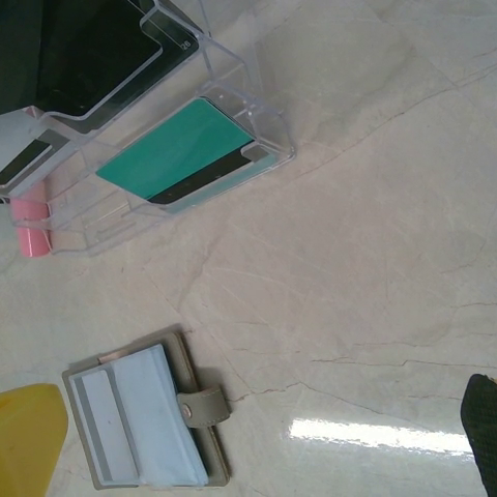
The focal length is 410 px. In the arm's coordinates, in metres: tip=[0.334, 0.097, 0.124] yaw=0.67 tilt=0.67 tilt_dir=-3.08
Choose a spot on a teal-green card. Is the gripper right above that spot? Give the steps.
Teal-green card: pixel (193, 149)
Spot straight below the gripper: (401, 304)
Error right in the picture: about -0.093 m
Error up in the picture: about 0.075 m
Picture right, in the arm's axes = (cos(yaw), sin(yaw)) = (cos(0.67), sin(0.67)) = (0.784, 0.621)
Picture up, in the arm's axes = (-sin(yaw), cos(yaw)) = (-0.621, 0.784)
Move = error right * picture right + error up * picture up = -0.093 * (0.784, 0.621) + 0.075 * (-0.621, 0.784) = (-0.119, 0.001) m
Target = tip + move = (0.334, 0.097) + (-0.119, 0.001) = (0.215, 0.098) m
Distance to move = sqrt((-0.119)^2 + 0.001^2) = 0.119 m
Lined up (within 0.02 m)? 0.119 >= 0.02, so no
